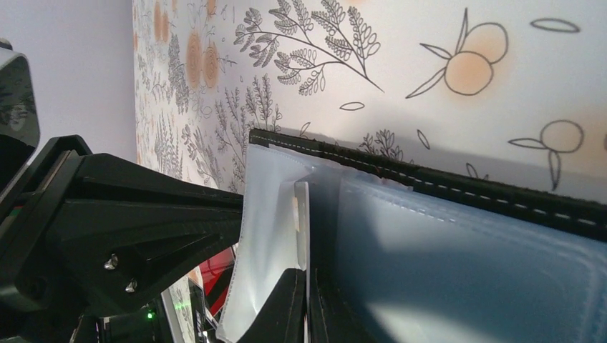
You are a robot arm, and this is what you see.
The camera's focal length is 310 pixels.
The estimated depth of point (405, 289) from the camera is 0.081 m.
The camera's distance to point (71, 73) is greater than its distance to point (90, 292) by 0.369 m.
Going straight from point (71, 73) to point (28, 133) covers 0.493 m.
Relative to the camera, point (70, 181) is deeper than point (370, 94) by 0.045 m.
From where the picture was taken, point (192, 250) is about 0.158 m away.
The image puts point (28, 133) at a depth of 0.124 m.
